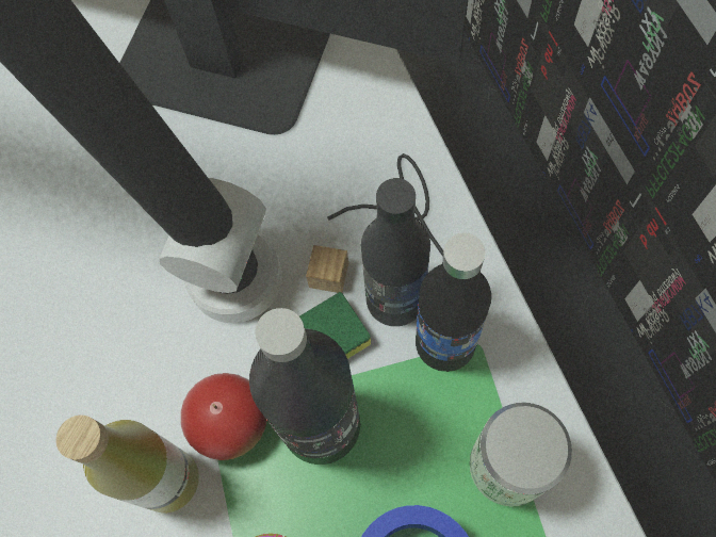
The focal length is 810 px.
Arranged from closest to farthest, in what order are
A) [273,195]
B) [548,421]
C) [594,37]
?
1. [548,421]
2. [273,195]
3. [594,37]

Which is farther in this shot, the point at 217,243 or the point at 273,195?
the point at 273,195

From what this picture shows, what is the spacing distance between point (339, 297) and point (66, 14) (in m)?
0.396

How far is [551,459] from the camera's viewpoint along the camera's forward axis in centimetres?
64.5

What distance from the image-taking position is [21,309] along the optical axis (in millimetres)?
832

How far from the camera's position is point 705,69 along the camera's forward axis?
0.976 m

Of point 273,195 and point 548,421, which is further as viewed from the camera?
point 273,195

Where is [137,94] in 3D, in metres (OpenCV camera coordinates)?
(-0.150, -0.119, 0.552)

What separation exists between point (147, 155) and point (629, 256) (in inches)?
39.89

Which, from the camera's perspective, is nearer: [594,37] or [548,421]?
[548,421]

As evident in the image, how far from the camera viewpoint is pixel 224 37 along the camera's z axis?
0.851 meters

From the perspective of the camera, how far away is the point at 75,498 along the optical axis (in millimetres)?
760

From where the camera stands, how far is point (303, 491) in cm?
75.1

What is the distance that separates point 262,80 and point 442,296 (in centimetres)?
40.2

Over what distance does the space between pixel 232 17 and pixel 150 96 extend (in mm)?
137

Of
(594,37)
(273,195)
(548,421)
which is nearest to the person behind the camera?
(548,421)

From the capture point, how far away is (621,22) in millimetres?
1121

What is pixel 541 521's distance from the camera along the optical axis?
73.4 cm

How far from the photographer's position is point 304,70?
36.01 inches

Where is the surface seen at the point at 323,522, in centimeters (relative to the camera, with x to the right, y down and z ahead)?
(-3.2, 23.3, 74.0)

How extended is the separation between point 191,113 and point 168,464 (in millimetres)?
415

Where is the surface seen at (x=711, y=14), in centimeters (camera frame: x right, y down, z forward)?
(40.9, -29.4, 92.8)

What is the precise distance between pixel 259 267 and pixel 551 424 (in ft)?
1.051
